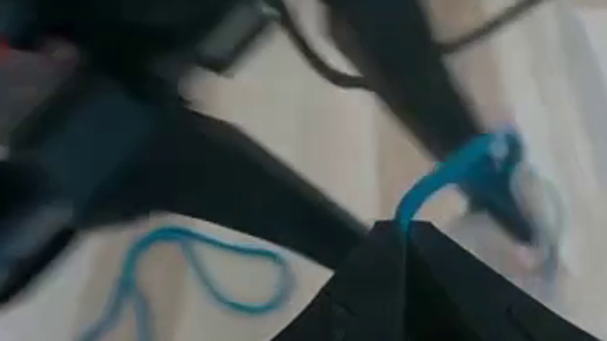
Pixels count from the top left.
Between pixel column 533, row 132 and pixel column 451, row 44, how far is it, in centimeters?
approximately 7.9 cm
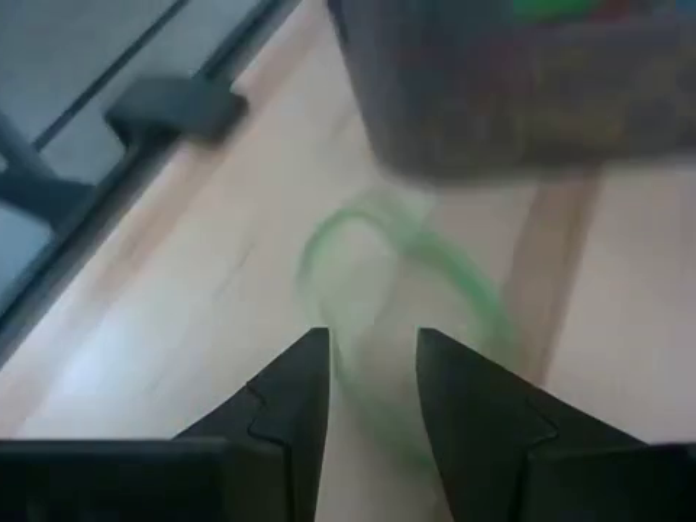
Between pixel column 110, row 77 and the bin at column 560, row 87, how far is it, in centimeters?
approximately 17.5 cm
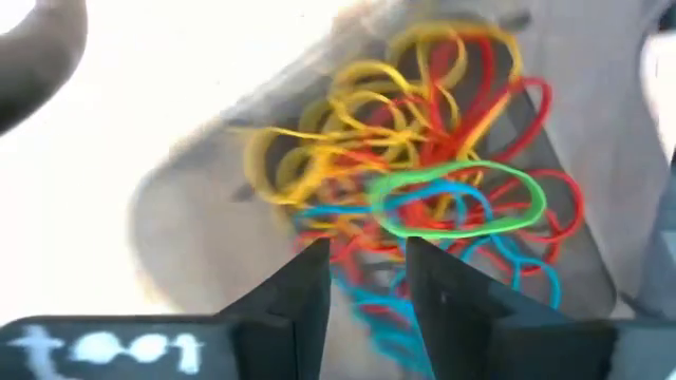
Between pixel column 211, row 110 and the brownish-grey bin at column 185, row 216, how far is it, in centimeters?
approximately 5.8 cm
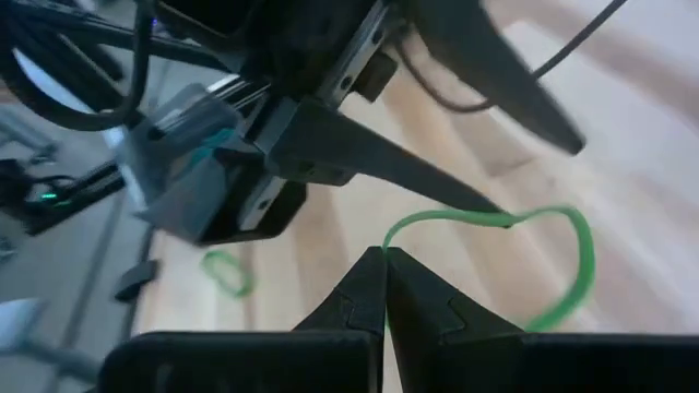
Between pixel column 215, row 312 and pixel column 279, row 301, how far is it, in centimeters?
approximately 6.8 cm
